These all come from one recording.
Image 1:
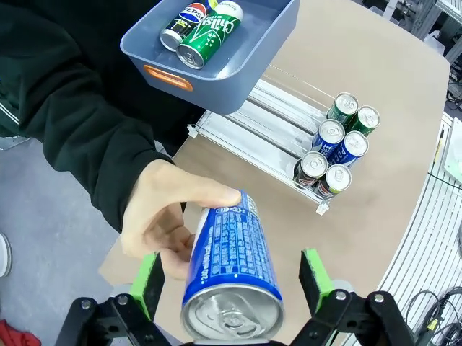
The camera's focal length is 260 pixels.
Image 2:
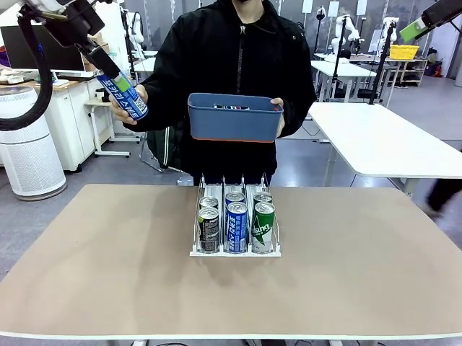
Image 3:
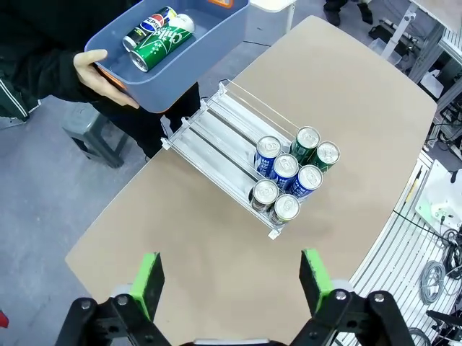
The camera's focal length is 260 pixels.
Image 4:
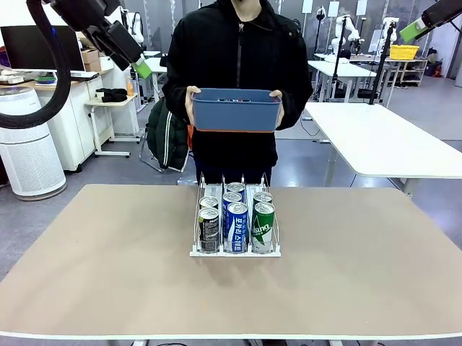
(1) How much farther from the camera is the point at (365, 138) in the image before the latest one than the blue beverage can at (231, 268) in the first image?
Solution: 22.4 inches
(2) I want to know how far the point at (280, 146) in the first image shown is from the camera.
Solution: 24.2 inches
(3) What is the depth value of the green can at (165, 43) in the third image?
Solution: 16.5 inches
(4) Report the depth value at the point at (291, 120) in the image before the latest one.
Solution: 27.5 inches
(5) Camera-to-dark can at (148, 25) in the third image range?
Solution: 16.6 inches
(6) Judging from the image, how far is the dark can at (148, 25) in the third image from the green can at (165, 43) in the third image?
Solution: 2.4 inches
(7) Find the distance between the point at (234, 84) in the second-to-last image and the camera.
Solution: 29.0 inches
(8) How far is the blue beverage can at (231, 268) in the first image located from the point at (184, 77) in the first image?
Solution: 9.9 inches
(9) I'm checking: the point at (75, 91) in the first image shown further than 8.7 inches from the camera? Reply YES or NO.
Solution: YES
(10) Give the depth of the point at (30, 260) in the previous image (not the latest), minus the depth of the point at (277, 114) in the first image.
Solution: 30.0 inches
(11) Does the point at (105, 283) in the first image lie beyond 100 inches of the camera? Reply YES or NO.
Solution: NO
